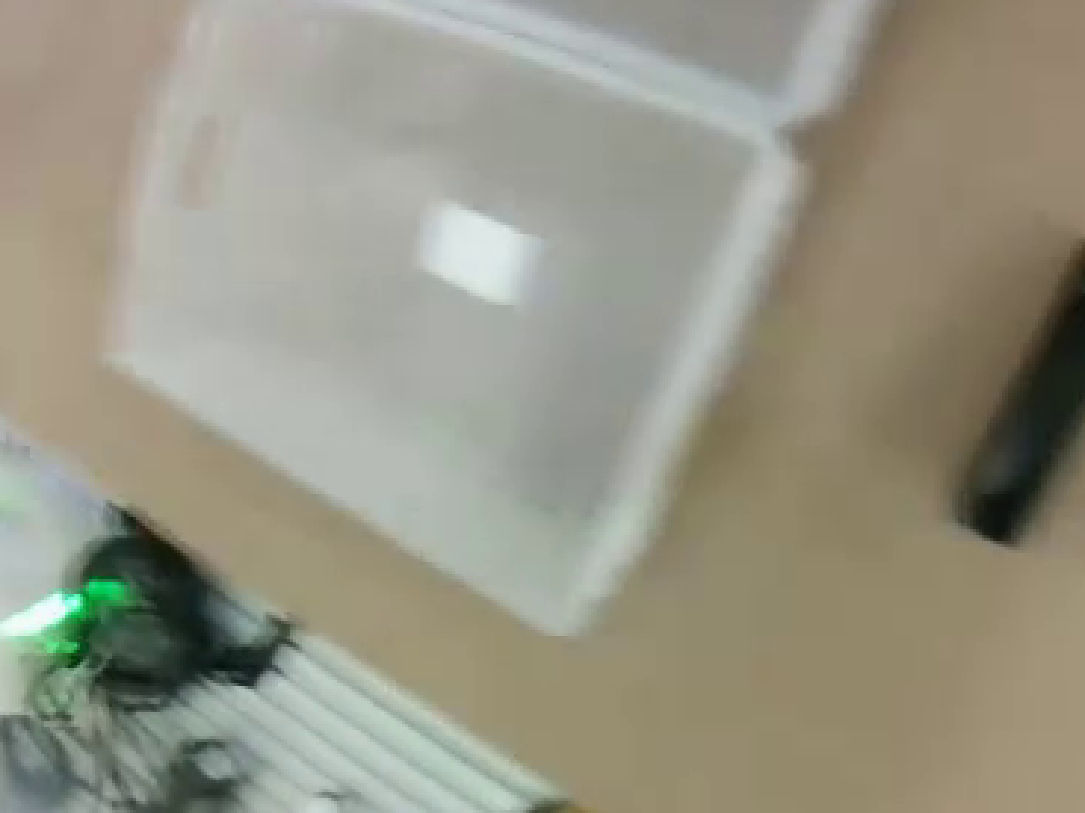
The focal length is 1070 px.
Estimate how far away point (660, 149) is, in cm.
43.3
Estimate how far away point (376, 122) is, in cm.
48.7
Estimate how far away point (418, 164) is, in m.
0.484
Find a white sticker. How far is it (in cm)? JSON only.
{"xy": [474, 252], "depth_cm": 48.4}
